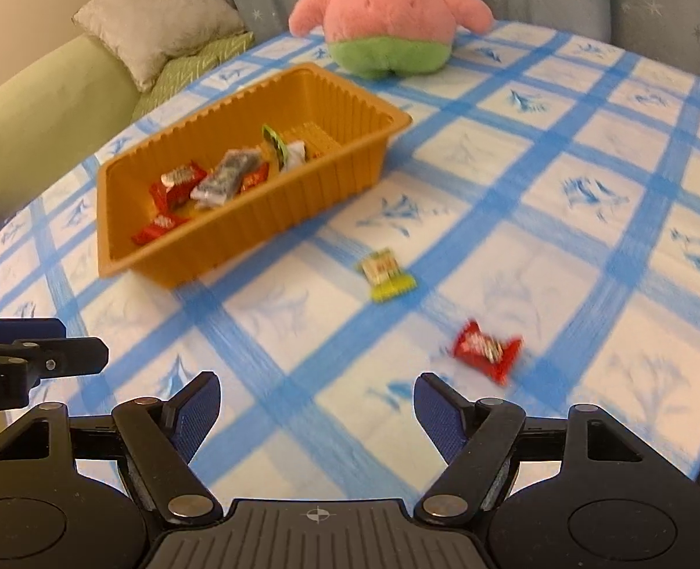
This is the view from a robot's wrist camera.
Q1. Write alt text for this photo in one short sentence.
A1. A robot gripper faces two wrapped sweets on a table, with an orange tray of more sweets nearby.

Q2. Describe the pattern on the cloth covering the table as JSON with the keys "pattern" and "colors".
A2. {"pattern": "crisscrossing bands with leafy plant-like motifs", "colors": ["blue", "white"]}

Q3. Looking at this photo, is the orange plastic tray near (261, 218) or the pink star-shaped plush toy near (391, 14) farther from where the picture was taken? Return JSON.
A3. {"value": "pink star-shaped plush toy"}

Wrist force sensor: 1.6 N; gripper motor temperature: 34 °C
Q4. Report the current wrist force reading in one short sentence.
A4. The wrist force sensor reads 1.6 N.

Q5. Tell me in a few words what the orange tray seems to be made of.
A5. Ribbed, molded plastic

